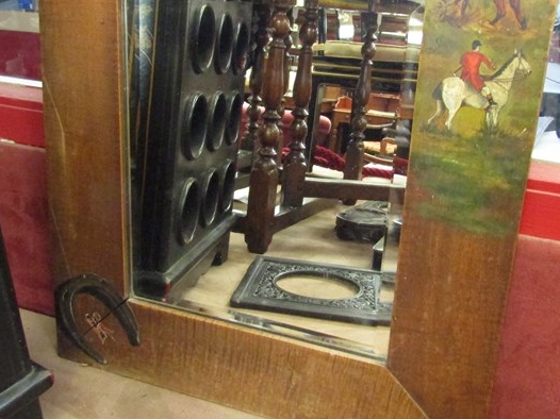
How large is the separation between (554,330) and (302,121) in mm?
362

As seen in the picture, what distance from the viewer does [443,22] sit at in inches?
20.6

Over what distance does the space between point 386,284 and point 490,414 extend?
212 mm

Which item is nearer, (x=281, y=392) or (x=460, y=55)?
(x=460, y=55)

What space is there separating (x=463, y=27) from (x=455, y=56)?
1.0 inches

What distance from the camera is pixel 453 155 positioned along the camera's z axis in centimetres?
56

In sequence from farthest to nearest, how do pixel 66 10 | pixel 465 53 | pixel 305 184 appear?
pixel 305 184 → pixel 66 10 → pixel 465 53

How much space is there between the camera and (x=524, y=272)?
64 centimetres

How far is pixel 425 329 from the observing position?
625 mm

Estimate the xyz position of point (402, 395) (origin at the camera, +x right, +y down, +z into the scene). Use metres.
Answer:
(0.13, 0.19, 0.65)

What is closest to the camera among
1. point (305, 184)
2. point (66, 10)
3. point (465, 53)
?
point (465, 53)

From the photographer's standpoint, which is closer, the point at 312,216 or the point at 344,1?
the point at 344,1

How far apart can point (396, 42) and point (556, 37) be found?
0.56 feet

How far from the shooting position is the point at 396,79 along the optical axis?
0.61 m

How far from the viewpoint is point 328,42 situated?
66 cm

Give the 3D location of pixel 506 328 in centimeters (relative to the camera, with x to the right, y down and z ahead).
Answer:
(24, 13, 67)

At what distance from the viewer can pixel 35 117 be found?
820 millimetres

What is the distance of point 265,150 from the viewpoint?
0.77m

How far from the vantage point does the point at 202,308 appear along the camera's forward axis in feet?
2.40

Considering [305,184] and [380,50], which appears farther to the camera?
[305,184]

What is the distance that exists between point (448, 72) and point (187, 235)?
0.38 metres

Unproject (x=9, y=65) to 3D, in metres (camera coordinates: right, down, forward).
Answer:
(-0.38, -0.20, 0.87)

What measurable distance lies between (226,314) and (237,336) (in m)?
0.03
